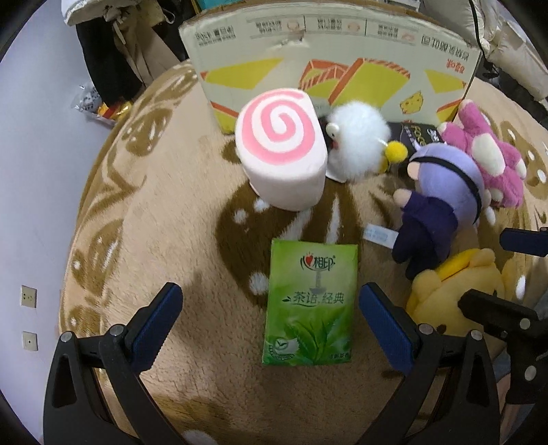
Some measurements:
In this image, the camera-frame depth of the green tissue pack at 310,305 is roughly 10.6 centimetres.
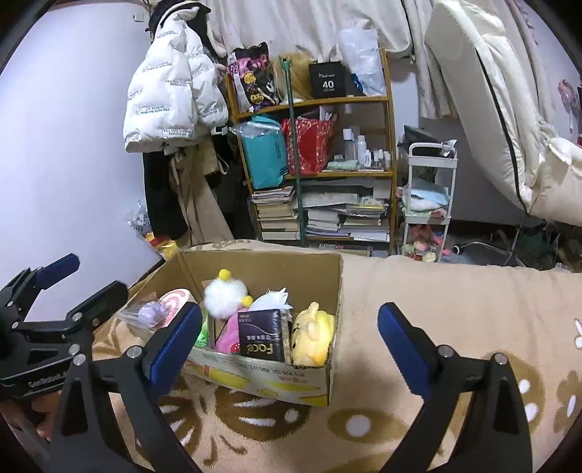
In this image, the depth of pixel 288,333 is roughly 21.1 centimetres.
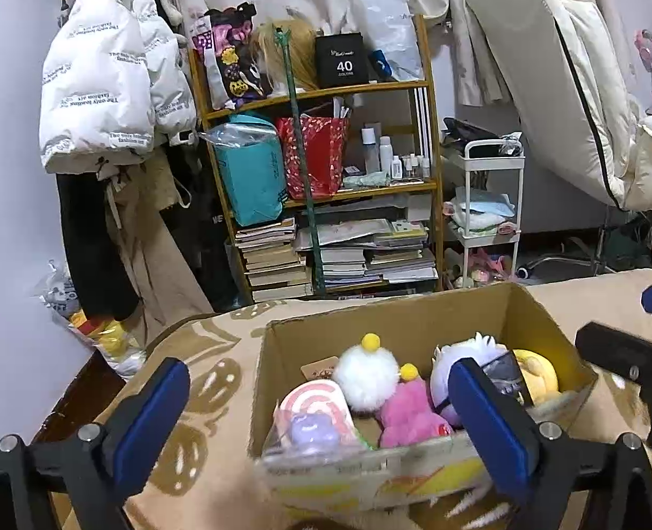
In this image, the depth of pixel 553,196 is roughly 122.6 centimetres.
